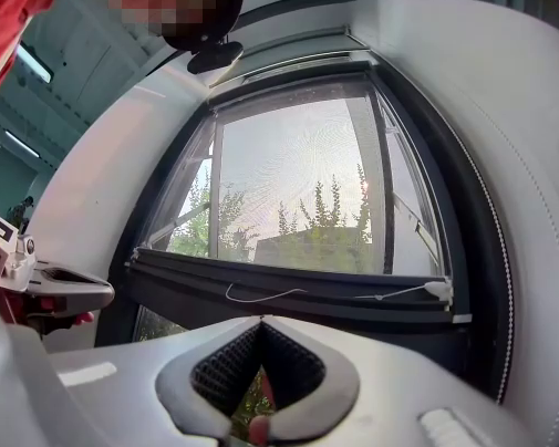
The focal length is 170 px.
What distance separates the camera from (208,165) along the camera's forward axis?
2.276 feet

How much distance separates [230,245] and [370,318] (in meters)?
0.587

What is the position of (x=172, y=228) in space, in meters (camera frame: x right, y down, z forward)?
(-0.365, 0.014, 0.509)

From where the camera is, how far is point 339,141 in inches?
22.85

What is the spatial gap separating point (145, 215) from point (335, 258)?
24.20 inches

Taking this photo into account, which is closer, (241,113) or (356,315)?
(356,315)

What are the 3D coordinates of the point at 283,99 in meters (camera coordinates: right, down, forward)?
(0.028, -0.509, 0.613)

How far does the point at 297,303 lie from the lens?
20.8cm

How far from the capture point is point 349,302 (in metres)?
0.193

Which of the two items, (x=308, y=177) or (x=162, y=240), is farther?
(x=308, y=177)

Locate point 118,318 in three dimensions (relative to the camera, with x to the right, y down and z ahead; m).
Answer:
(-0.441, 0.262, 0.305)

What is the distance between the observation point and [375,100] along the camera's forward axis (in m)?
0.496

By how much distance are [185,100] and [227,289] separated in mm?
755

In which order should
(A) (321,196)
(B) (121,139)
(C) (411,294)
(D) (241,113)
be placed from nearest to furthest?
(C) (411,294) → (B) (121,139) → (A) (321,196) → (D) (241,113)

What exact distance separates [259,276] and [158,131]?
59.1cm

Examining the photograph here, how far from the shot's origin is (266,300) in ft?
0.721

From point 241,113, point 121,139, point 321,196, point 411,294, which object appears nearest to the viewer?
point 411,294

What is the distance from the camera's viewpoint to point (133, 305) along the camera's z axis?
1.150 ft

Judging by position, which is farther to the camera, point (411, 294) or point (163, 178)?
point (163, 178)

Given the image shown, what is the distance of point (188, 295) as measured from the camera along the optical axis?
0.859 feet

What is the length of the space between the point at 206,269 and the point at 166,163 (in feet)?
1.425

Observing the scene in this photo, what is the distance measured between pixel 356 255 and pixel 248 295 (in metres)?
0.428

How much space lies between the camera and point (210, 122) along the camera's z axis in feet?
2.216
